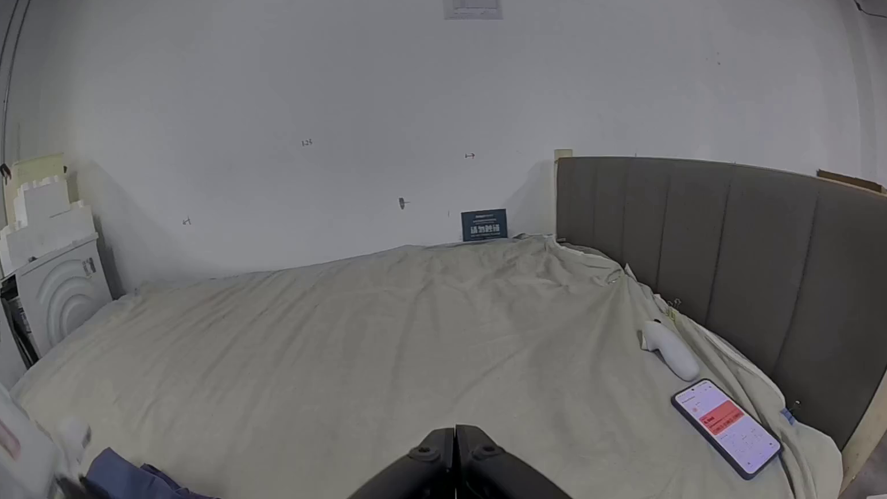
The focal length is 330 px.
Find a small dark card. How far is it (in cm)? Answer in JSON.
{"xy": [478, 224], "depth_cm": 125.3}
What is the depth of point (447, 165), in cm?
115.8
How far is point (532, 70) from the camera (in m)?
1.05
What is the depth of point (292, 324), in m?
0.66
